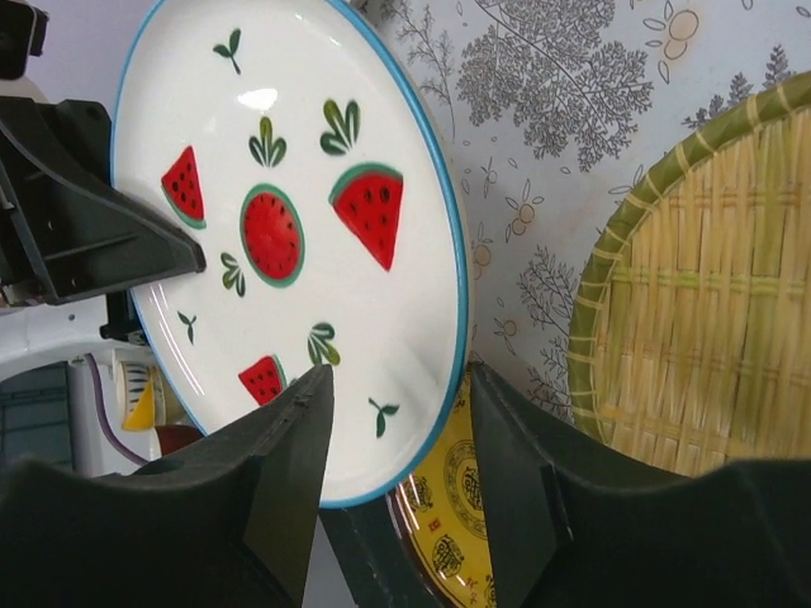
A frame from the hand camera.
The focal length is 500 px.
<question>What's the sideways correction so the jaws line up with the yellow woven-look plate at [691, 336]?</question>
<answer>In the left-right direction, the yellow woven-look plate at [691, 336] is displaced from the claw by 4.0 inches to the right.</answer>
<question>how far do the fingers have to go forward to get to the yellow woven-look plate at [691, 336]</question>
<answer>The approach-axis offset between the TCP and the yellow woven-look plate at [691, 336] is 0.9 inches.</answer>
